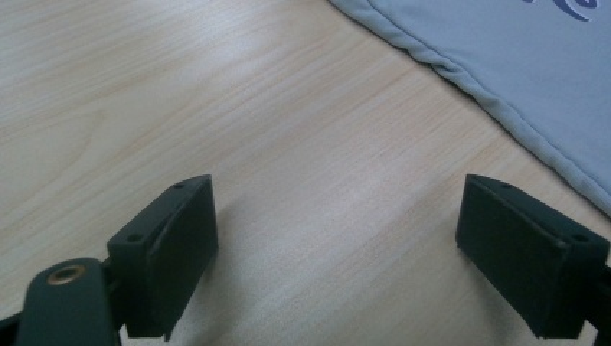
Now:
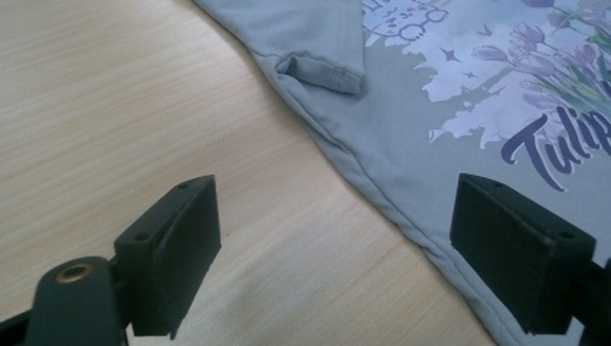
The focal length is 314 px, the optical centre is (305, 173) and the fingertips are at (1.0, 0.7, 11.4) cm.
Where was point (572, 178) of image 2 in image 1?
[597, 11]
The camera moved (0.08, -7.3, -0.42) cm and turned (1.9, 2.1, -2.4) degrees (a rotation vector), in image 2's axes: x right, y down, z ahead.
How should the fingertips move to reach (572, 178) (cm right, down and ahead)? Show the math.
Match in image 1: (597, 11)
Lens distortion: small
With the camera's turn undone = (597, 11) rotated by (-1.9, -2.1, 2.4) degrees = (578, 40)
Shift in y = 40 - 178 = -138 px
Pixels from centre = 40 - 173 = -133 px
Depth = (focal length * move down - pixels from centre * move ahead) / shift = (314 * (-7.3) - (-133) * (-0.42)) / (-138) = (-2292.2 - 55.86) / (-138) = -2348.06 / (-138) = 17.0 cm
Right of the camera = (x - centre x) * depth / focal length = (572 - 305) * 17.0 / 314 = 14.5 cm
Down from the camera = (y - centre y) * depth / focal length = (178 - 173) * 17.0 / 314 = 0.3 cm
From the fingertips = (right, down, depth) - fingertips = (14.5, 0.3, 17.0) - (1.0, 0.7, 11.4) = (13.5, -0.4, 5.6) cm
Between the fingers? no
